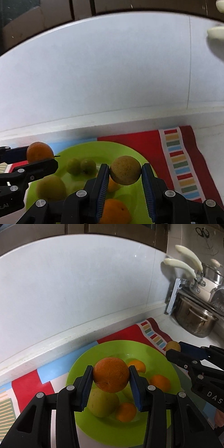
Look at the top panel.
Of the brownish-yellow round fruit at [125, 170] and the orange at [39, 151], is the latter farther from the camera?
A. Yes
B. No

A

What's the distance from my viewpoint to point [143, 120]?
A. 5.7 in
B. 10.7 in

B

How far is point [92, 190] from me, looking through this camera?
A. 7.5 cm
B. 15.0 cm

A

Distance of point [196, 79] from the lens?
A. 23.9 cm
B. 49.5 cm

A

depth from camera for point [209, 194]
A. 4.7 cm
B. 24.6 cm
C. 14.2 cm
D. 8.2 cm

C

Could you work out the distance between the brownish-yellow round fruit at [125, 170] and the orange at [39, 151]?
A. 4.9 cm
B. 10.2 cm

B

